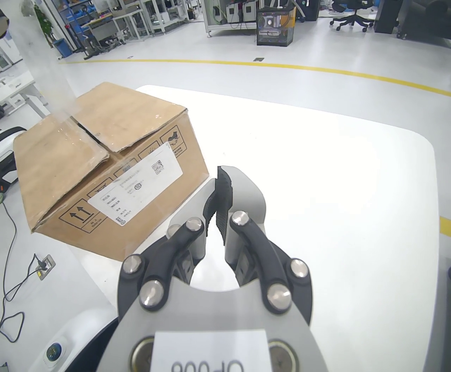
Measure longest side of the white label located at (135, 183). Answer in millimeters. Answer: 127 mm
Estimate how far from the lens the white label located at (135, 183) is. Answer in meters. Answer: 0.241 m
